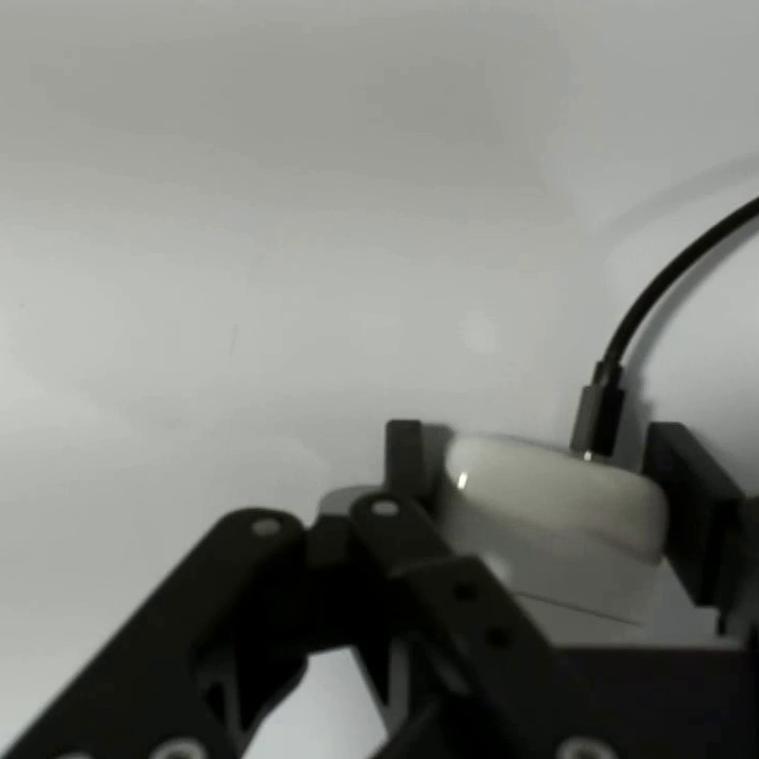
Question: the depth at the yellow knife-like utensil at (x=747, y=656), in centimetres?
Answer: Yellow knife-like utensil not found.

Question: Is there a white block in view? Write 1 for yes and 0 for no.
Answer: 1

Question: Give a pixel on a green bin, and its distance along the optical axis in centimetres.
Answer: Not in frame.

